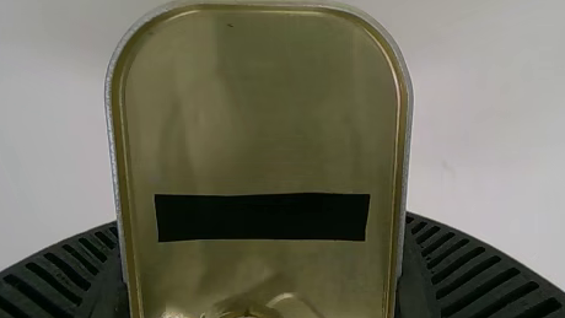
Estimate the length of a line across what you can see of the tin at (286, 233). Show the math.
Physical size ~ 5.3 cm
Edge pixels: (119, 233), (403, 233)
Apparent size = 403 - 119 = 284 px
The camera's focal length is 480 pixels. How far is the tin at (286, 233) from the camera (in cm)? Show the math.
Depth = focal length * physical size / apparent size = 480 * 5.3 / 284 = 9.0 cm
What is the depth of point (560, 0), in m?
0.210
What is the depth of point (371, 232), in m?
0.091
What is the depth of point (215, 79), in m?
0.084
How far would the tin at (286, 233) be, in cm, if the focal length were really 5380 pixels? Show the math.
Depth = focal length * physical size / apparent size = 5380 * 5.3 / 284 = 100.4 cm
